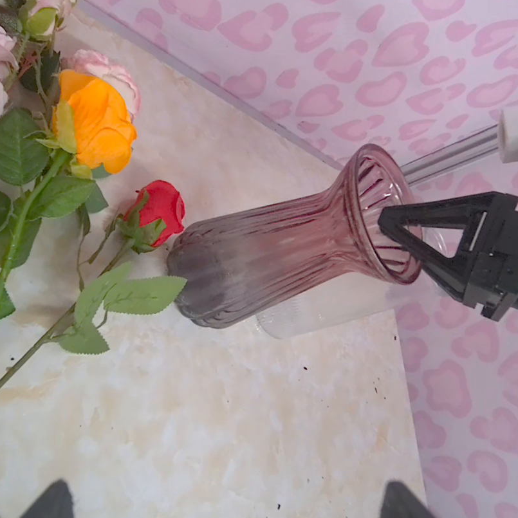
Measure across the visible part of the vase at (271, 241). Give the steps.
True size ~ 19.2 cm
Edge pixels: (168, 266), (378, 216)
Size in the image = sqrt((378 - 168)**2 + (266 - 216)**2) = 216 px
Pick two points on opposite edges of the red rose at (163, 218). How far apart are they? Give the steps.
True size ~ 4.9 cm
Edge pixels: (138, 192), (178, 233)
Size in the image = sqrt((178 - 138)**2 + (233 - 192)**2) = 57 px
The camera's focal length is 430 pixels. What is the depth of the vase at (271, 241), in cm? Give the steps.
Depth = focal length * true size / size in the image = 430 * 19.2 / 216 = 38.2 cm
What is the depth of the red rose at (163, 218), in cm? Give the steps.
Depth = focal length * true size / size in the image = 430 * 4.9 / 57 = 37.0 cm
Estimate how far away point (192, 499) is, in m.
0.39
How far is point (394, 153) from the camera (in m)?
0.79
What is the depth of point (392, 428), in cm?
67.2
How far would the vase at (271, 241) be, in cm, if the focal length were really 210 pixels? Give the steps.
Depth = focal length * true size / size in the image = 210 * 19.2 / 216 = 18.7 cm
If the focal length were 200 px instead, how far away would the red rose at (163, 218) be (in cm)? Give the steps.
Depth = focal length * true size / size in the image = 200 * 4.9 / 57 = 17.2 cm
